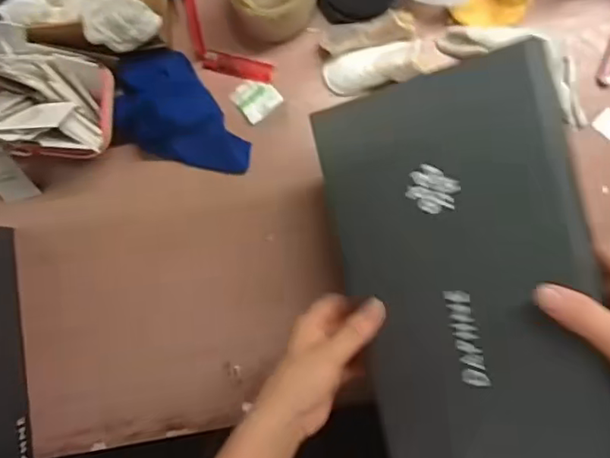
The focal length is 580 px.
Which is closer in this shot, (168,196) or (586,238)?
(586,238)

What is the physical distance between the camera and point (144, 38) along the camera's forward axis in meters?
0.549

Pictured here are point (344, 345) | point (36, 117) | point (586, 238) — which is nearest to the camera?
point (586, 238)

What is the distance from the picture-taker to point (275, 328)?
25.14 inches

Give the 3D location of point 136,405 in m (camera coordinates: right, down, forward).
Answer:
(-0.187, 0.195, 0.644)

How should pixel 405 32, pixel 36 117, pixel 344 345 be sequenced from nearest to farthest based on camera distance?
pixel 344 345 → pixel 36 117 → pixel 405 32

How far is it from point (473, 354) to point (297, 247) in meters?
0.256

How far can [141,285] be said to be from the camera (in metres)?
0.652

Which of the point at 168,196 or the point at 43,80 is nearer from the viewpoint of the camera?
the point at 43,80

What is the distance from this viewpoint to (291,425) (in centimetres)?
44.4

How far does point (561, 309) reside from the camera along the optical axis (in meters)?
0.377

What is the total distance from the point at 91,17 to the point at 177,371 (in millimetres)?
376

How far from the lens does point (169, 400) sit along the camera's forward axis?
0.643 m

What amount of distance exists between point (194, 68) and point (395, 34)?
0.719 feet

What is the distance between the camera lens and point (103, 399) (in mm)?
642

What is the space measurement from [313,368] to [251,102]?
31.2 cm

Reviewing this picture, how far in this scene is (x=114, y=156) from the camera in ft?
2.100

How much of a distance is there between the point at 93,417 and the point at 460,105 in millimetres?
505

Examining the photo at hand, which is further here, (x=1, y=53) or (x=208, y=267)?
(x=208, y=267)

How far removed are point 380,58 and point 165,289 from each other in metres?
0.344

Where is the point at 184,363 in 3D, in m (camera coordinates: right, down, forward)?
(-0.134, 0.149, 0.645)

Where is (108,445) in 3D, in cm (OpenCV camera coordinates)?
(-21.6, 23.7, 63.7)

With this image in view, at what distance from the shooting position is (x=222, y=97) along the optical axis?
2.079 feet
